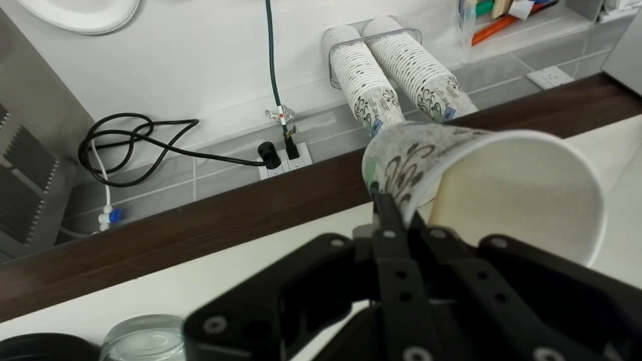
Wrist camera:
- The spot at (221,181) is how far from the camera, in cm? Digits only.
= 79.9
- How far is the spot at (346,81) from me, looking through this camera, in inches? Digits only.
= 29.8
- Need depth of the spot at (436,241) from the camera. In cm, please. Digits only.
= 12.4
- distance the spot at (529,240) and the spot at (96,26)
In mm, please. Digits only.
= 841
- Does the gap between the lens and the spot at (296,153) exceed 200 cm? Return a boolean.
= False
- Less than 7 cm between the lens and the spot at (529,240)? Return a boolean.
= False
